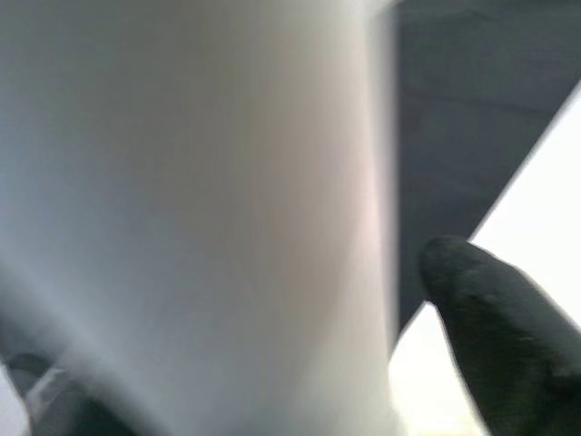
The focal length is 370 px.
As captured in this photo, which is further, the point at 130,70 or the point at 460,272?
the point at 460,272

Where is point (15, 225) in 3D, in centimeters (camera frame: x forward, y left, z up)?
(6.8, 5.1, -0.2)

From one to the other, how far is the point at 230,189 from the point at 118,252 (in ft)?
0.059

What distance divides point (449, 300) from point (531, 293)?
0.014 meters

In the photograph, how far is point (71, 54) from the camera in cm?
4.3

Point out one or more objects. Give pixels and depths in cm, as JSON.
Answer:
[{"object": "leg", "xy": [199, 200], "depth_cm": 5.0}]

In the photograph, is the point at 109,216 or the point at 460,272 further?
the point at 460,272

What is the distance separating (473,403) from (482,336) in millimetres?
13

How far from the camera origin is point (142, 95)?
4.5cm

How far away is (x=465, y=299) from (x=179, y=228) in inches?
2.13

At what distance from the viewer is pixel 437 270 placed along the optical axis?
0.258ft

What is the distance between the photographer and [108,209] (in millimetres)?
49

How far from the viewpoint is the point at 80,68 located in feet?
0.142

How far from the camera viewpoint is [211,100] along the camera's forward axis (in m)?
0.047

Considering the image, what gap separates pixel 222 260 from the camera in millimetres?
53

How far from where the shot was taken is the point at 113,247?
5.1 centimetres

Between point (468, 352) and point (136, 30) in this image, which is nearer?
point (136, 30)

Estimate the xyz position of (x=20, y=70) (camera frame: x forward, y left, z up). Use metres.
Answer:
(0.052, 0.039, 0.020)
